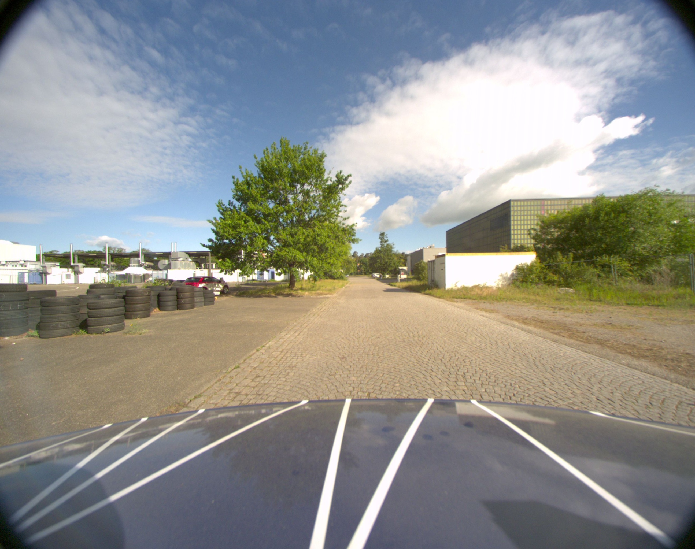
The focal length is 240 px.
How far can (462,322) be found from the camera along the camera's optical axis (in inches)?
304

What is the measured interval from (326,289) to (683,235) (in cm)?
2289

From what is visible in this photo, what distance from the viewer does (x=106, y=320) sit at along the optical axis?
6.04 meters

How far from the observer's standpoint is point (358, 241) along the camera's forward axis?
59.7 ft

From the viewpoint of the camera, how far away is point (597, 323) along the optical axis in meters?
7.18

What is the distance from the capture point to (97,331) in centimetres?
595

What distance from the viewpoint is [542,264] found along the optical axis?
56.6ft

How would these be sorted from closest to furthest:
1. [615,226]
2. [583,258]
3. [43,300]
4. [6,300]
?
[6,300] < [43,300] < [615,226] < [583,258]

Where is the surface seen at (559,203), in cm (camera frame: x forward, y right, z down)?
(2984, 2575, -897)

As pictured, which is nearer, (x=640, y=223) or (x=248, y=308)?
(x=248, y=308)

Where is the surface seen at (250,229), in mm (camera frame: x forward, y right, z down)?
(15193, -6118, -2993)

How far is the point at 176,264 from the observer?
51739 millimetres

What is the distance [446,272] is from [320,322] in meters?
11.8

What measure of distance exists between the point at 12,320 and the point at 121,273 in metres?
61.1

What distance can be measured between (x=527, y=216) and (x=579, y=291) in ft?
68.9

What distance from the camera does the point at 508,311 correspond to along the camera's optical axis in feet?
31.5

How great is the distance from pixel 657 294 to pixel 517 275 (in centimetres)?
629

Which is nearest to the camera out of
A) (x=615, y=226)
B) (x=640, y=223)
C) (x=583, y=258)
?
(x=640, y=223)

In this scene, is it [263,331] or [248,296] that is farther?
[248,296]

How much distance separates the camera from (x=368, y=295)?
17475 millimetres

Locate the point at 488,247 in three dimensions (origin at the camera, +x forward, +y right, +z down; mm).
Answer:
(36190, 20655, -4366)

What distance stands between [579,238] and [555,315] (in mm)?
13144

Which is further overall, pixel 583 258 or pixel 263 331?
pixel 583 258
